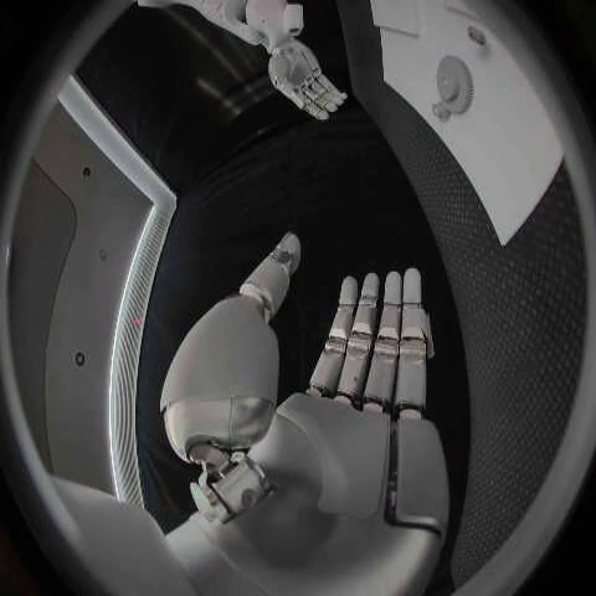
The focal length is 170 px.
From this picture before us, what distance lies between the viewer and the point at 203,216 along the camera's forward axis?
5.599 ft

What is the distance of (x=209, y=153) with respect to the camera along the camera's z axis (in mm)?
1532

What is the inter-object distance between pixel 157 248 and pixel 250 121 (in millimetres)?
1903

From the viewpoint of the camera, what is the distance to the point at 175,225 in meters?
1.920

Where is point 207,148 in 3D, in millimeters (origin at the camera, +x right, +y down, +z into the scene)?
(-1045, -1371, 1466)

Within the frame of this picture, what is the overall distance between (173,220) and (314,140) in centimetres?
210.9

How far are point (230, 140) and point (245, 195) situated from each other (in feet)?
2.095

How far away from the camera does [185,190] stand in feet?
6.326

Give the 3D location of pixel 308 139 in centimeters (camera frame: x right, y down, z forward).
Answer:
(8.4, -125.7, 138.8)

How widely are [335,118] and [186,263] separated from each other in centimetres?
196.2

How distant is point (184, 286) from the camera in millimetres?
1552

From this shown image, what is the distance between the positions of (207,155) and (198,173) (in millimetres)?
300

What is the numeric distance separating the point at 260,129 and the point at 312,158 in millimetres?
727

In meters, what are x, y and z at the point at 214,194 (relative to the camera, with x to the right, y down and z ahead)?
(-1.027, -1.005, 1.732)

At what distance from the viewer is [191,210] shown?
6.021 ft

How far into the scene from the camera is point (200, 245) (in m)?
1.596

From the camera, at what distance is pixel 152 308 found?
1699 mm

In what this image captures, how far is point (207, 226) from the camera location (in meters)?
1.623
